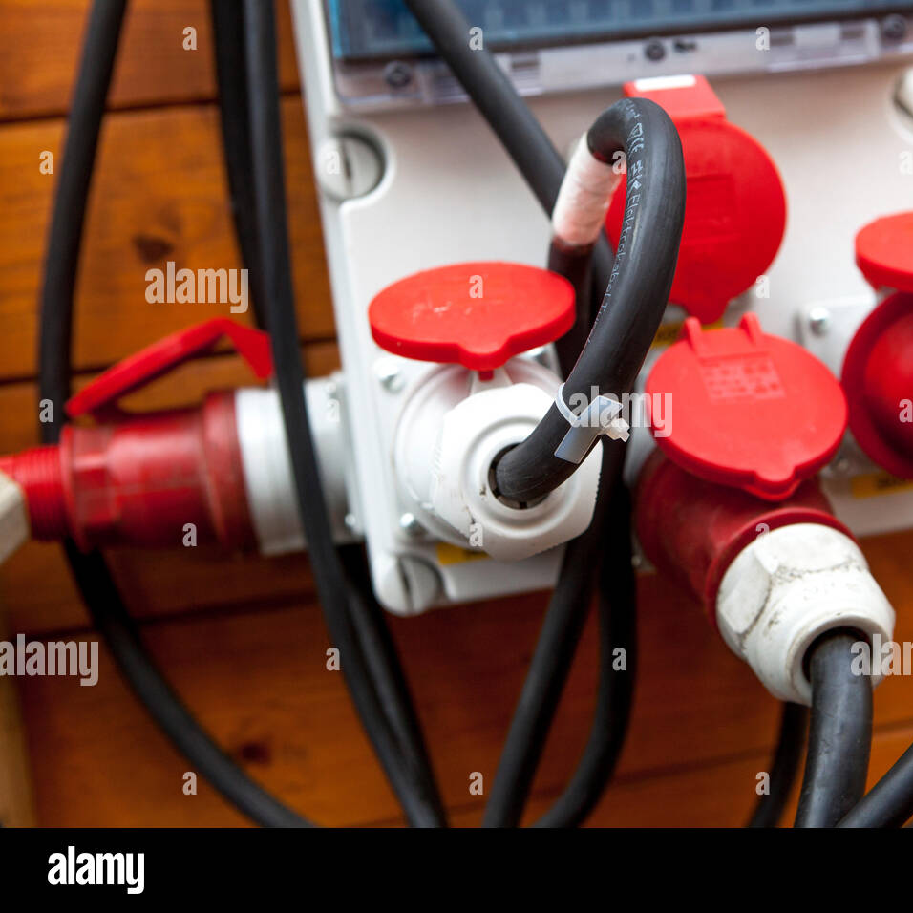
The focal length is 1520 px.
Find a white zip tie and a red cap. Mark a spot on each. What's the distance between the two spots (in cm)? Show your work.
White zip tie: at (588, 426), depth ~ 44.0 cm
Red cap: at (714, 198), depth ~ 55.9 cm
Offset in the image plane ~ 9.7 cm
Depth offset = 55.9 - 44.0 = 11.9 cm
Distance = sqrt(offset in the image plane**2 + depth offset**2) = sqrt(9.7**2 + 11.9**2) = 15.4 cm
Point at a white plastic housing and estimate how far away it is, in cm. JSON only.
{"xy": [468, 455], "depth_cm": 48.0}
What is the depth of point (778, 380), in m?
0.543
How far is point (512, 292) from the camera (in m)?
0.516
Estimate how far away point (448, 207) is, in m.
0.591
